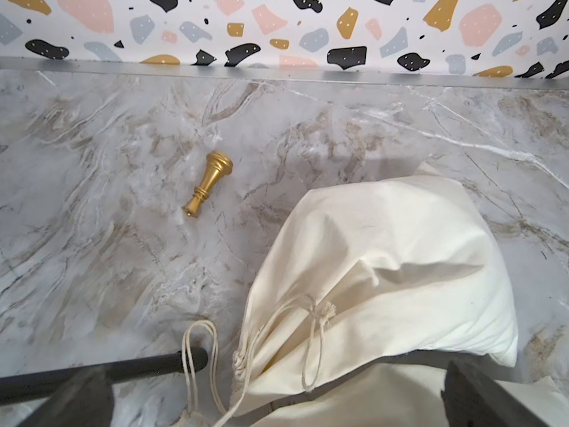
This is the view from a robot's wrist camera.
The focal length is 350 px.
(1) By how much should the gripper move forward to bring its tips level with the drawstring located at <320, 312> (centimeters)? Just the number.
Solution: 11.6
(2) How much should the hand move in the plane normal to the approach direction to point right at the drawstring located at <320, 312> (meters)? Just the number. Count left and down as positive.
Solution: (-0.029, 0.094)
